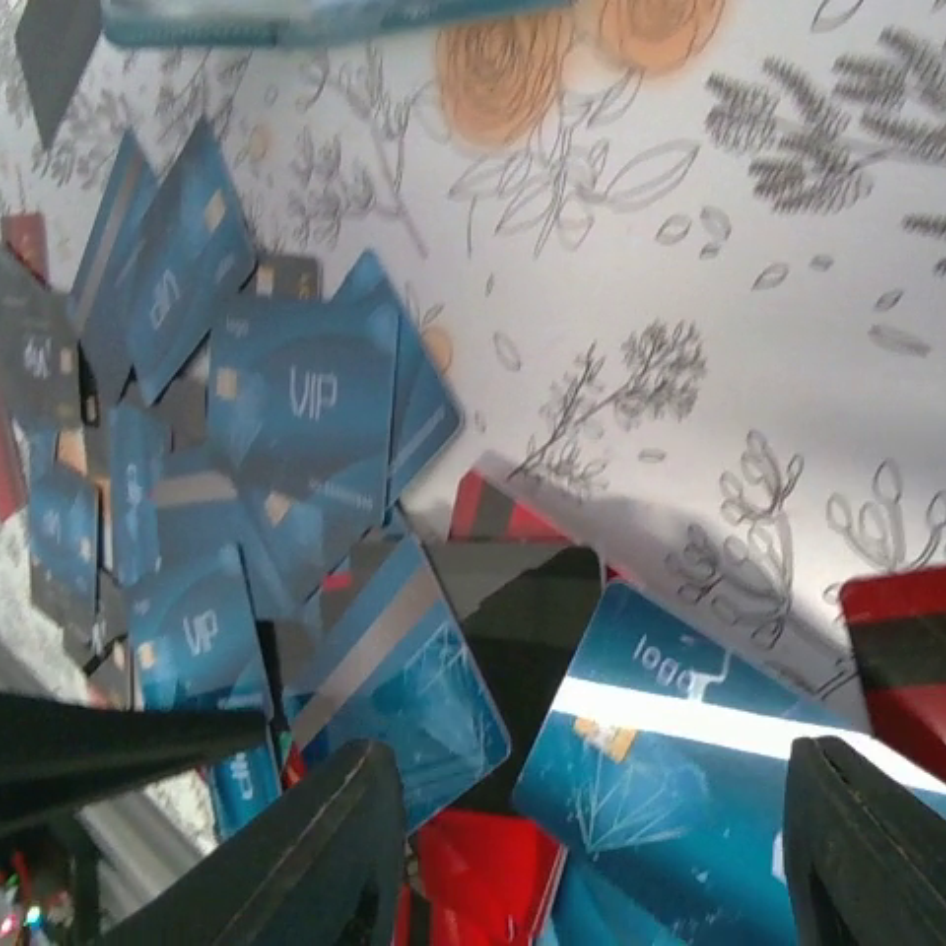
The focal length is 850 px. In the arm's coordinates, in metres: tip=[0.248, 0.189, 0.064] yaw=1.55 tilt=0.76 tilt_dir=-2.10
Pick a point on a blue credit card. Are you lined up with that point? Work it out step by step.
Blue credit card: pixel (389, 684)
Going straight down, the gripper lands at: (832, 658)
Gap right in the image ~ -0.104 m
Gap up in the image ~ -0.024 m
Image right, in the arm's axes = (cos(yaw), sin(yaw)) = (cos(1.55), sin(1.55)) = (0.021, 1.000)
Image up, in the arm's axes = (-sin(yaw), cos(yaw)) = (-1.000, 0.021)
Move = gap right * image right + gap up * image up = -0.104 * (0.021, 1.000) + (-0.024) * (-1.000, 0.021) = (0.022, -0.105) m
Target = tip + move = (0.248, 0.189) + (0.022, -0.105) = (0.270, 0.084) m
Distance to move = sqrt(0.022**2 + (-0.105)**2) = 0.107 m
Lined up (within 0.02 m)? 0.107 >= 0.02, so no
